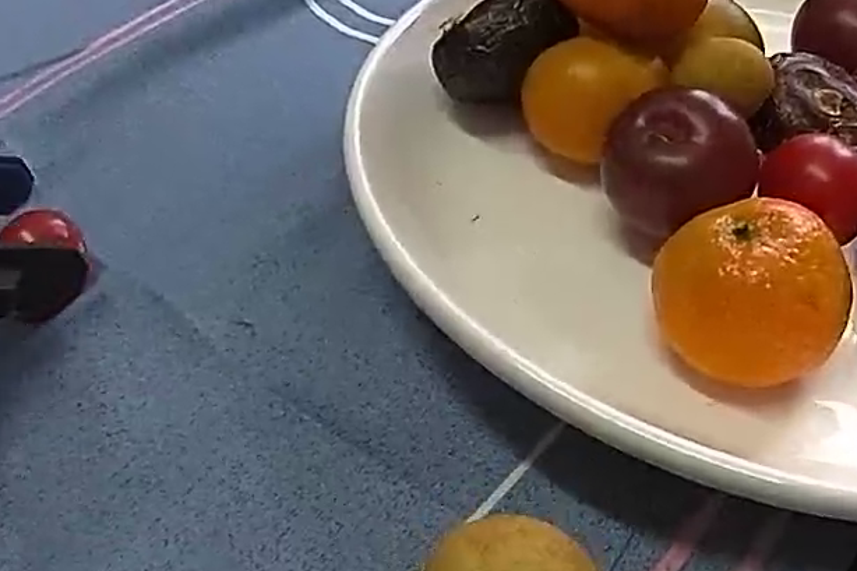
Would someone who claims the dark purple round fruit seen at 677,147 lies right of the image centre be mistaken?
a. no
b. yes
a
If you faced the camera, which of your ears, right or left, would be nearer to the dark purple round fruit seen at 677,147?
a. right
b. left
b
